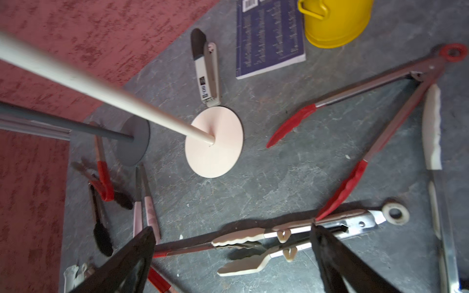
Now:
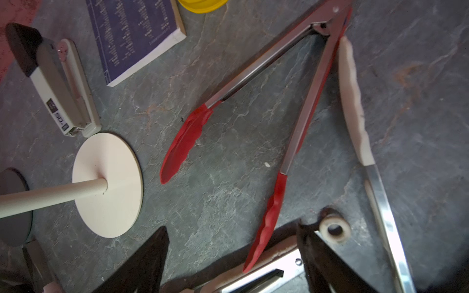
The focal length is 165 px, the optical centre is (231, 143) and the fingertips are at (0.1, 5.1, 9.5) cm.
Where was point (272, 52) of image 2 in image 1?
[374, 83]
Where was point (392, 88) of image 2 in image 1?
[465, 127]
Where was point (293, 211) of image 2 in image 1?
[361, 194]
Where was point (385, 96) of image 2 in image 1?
[458, 131]
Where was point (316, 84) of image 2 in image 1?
[405, 109]
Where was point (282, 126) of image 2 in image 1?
[367, 133]
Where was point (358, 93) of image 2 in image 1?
[439, 120]
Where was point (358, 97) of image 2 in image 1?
[438, 122]
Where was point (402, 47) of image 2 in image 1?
out of view
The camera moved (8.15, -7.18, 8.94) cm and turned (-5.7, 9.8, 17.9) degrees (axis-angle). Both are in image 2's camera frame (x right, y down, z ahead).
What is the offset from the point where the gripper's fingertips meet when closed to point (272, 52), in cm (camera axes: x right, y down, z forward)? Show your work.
Same point in image 1: (374, 83)
Lens distortion: small
Without the rotation = (374, 83) rotated by (5.7, -9.8, -17.9) degrees = (312, 37)
Disparity in x = 312 − 272 = 40 px
Pixels from centre = 312 − 231 = 81 px
Depth = (focal length × move right − pixels from centre × move ahead) / disparity = (165 × 8.15 − 81 × 8.94) / 40 = (1344.75 − 724.14) / 40 = 620.61 / 40 = 15.5 cm
Right of the camera ≈ 3.9 cm
Down from the camera ≈ -8.0 cm
Offset = (right, down, depth) − fingertips = (3.9, -8.0, 15.5) − (0.1, 5.1, 9.5) = (3.8, -13.1, 6.0) cm
Between the fingers? no
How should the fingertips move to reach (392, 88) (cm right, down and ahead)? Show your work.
Same point in image 1: (465, 127)
Lens distortion: small
Without the rotation = (465, 127) rotated by (5.7, -9.8, -17.9) degrees = (387, 58)
Disparity in y = 58 − 88 = -30 px
Pixels from centre = 58 − 143 = -85 px
Depth = (focal length × move down − pixels from centre × move ahead) / disparity = (165 × (-7.18) − (-85) × 8.94) / (-30) = (-1184.7 − (-759.9)) / (-30) = -424.8 / (-30) = 14.2 cm
Right of the camera ≈ 13.9 cm
Down from the camera ≈ -4.4 cm
Offset = (right, down, depth) − fingertips = (13.9, -4.4, 14.2) − (0.1, 5.1, 9.5) = (13.8, -9.5, 4.7) cm
Between the fingers? no
